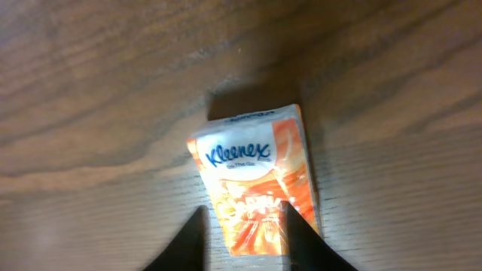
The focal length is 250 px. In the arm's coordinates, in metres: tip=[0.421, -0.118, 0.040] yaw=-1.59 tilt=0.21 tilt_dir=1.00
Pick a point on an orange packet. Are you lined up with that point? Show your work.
Orange packet: at (246, 147)
Spot straight below the gripper: (247, 193)
Offset right in the picture: about 0.000 m
Offset up in the picture: about 0.024 m
Picture right, in the arm's axes = (cos(yaw), sin(yaw)) = (cos(-1.59), sin(-1.59)) = (-0.019, -1.000)
Picture up, in the arm's axes = (-sin(yaw), cos(yaw)) = (1.000, -0.019)
Move = offset right * picture right + offset up * picture up = 0.000 * (-0.019, -1.000) + 0.024 * (1.000, -0.019) = (0.024, 0.000) m
Goal = tip + move = (0.421, -0.118) + (0.024, 0.000) = (0.445, -0.118) m
Length of the move = sqrt(0.024^2 + 0.000^2) = 0.024 m
Lined up (within 0.02 m)? 0.024 >= 0.02, so no
